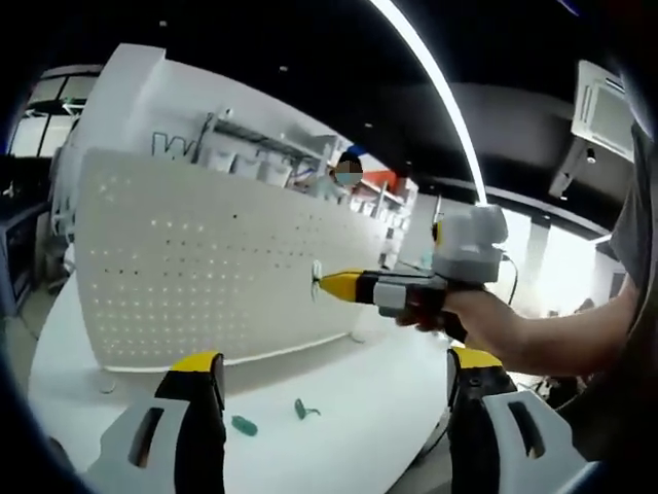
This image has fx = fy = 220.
- camera range to the surface at (453, 330) (feet): 0.7
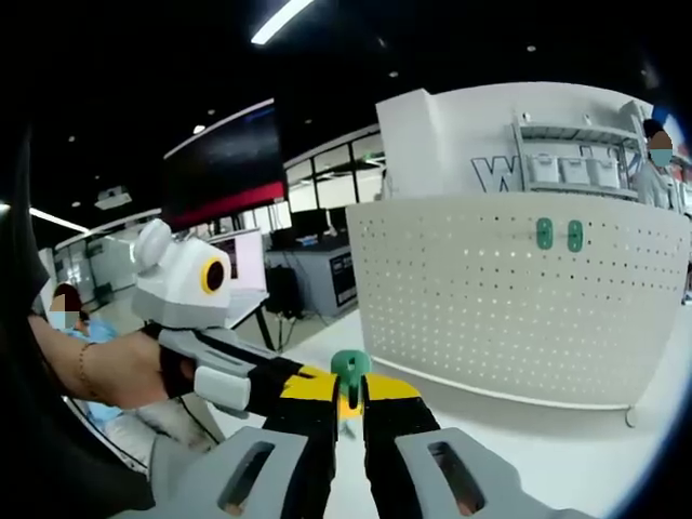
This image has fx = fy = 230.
- camera range to the surface at (327, 275) (feet): 7.9
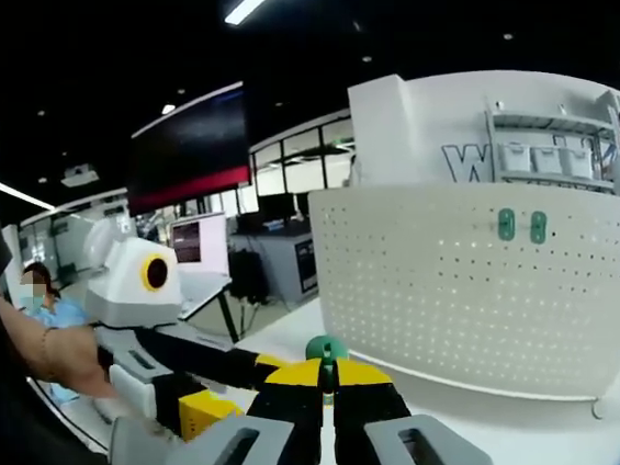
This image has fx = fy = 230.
- camera range to the surface at (359, 140) (feet): 9.0
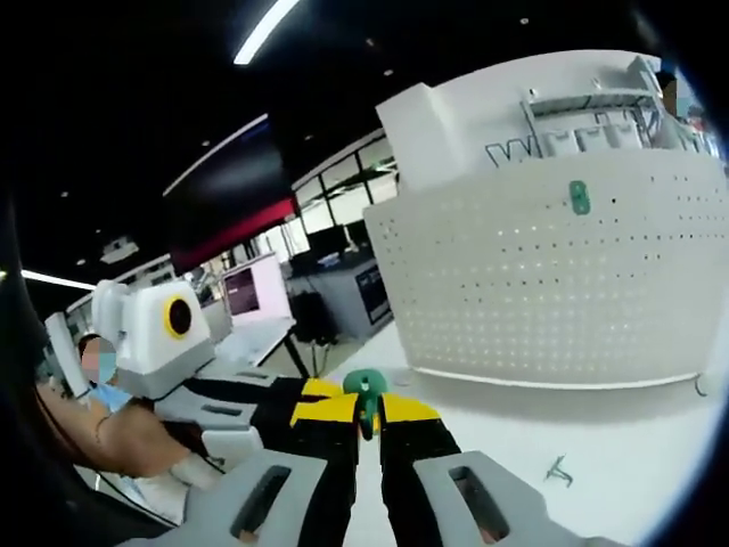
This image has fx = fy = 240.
- camera range to the surface at (432, 127) (feet): 7.3
